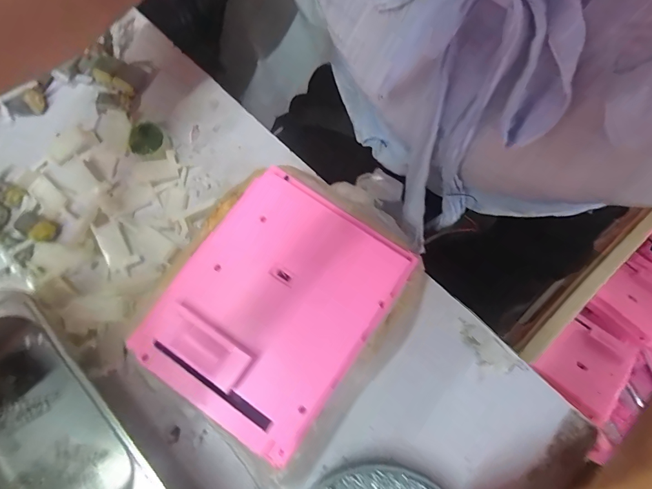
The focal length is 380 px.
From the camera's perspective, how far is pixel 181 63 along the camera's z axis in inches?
14.33

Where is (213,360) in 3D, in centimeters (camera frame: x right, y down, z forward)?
(-6.5, 6.7, 21.8)

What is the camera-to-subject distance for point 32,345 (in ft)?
0.920

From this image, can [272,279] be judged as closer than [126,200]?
Yes

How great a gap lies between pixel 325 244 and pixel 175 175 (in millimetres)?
162

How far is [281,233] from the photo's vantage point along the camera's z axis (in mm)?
257

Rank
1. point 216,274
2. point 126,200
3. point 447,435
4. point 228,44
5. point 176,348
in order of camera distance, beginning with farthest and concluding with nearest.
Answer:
point 228,44 > point 126,200 > point 447,435 > point 216,274 > point 176,348

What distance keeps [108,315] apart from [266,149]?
0.186m

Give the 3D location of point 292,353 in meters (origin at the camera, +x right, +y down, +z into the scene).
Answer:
(-0.021, 0.068, 0.234)

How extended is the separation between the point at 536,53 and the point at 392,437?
256 mm

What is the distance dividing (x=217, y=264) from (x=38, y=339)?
157mm

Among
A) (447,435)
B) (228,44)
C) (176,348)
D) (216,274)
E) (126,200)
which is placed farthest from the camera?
(228,44)

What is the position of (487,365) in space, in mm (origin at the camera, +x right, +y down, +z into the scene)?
(124, 93, 290)

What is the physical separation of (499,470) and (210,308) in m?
0.236

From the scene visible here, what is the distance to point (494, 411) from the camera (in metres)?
0.283

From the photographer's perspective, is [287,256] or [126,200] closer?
[287,256]

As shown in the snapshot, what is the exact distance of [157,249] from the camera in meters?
0.307

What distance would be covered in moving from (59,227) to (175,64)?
0.604 ft

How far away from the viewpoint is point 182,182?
325mm

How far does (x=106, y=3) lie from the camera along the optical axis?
232 mm

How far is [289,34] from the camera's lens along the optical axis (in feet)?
2.786

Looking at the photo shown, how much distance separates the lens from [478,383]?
0.943 feet
